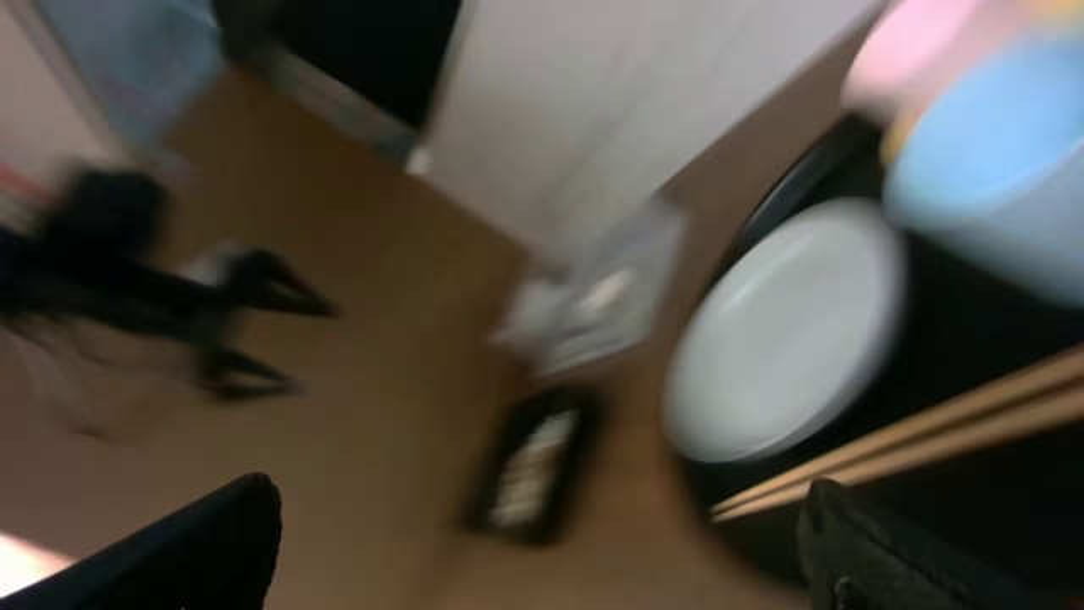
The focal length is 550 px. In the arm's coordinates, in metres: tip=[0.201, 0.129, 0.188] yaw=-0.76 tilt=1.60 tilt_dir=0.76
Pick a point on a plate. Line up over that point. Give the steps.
Plate: at (788, 331)
Where the gripper would land: below the picture
Gap right in the picture ≈ 0.015 m
Gap up in the picture ≈ 0.269 m
Picture right, in the arm's axes = (cos(yaw), sin(yaw)) = (cos(-0.76), sin(-0.76)) = (0.725, -0.689)
Picture up, in the arm's axes = (-sin(yaw), cos(yaw)) = (0.689, 0.725)
Move = gap right * picture right + gap up * picture up = 0.015 * (0.725, -0.689) + 0.269 * (0.689, 0.725) = (0.196, 0.185) m
New position = tip + move = (0.201, 0.129) + (0.196, 0.185) = (0.397, 0.314) m
Length of the move = sqrt(0.196^2 + 0.185^2) = 0.270 m
Lined up already (within 0.02 m)? 0.270 >= 0.02, so no
